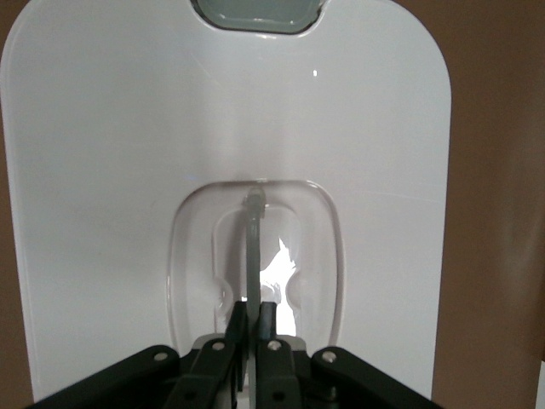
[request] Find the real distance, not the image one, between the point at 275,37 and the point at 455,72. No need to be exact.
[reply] 323 mm
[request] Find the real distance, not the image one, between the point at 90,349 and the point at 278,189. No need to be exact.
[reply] 164 mm
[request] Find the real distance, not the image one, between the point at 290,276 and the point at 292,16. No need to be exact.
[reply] 174 mm
